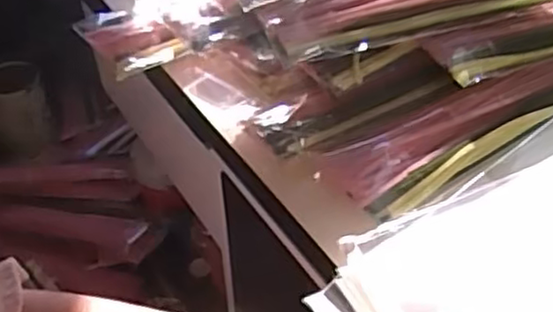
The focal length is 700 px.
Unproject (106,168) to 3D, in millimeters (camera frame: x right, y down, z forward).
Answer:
(-271, 19, 1155)

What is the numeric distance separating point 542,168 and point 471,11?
17.5cm

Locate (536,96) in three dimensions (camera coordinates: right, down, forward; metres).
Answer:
(0.236, -0.054, 0.613)

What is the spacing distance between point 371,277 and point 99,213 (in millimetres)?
742

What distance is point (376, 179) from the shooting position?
540mm

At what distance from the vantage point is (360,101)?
59.4 cm

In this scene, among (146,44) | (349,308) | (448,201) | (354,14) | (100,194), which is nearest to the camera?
(349,308)

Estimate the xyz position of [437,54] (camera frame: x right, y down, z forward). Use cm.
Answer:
(14.5, -9.1, 61.5)

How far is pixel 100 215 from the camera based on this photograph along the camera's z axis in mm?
1121

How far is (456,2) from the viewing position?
0.645 m

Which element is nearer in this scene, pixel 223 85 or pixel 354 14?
pixel 354 14

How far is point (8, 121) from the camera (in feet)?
4.364

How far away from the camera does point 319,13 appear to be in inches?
23.62

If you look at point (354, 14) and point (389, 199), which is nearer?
point (389, 199)

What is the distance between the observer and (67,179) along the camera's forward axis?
116.8 centimetres

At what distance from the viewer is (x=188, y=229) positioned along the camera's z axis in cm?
102.6

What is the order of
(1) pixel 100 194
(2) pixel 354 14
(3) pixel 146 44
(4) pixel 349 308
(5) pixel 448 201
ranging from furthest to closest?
(1) pixel 100 194, (3) pixel 146 44, (2) pixel 354 14, (5) pixel 448 201, (4) pixel 349 308

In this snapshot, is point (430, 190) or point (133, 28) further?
point (133, 28)

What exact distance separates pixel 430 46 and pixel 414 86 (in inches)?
1.53

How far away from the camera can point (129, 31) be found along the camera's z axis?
0.692 meters

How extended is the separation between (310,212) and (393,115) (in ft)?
0.399

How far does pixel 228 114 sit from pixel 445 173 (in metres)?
0.196

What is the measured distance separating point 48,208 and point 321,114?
2.312 ft
